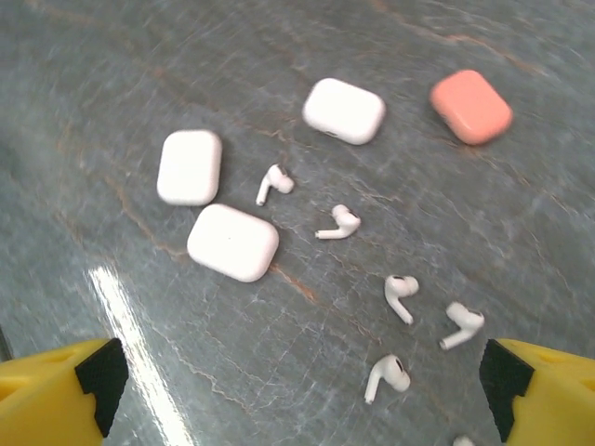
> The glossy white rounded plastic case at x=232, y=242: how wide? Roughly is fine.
6 cm
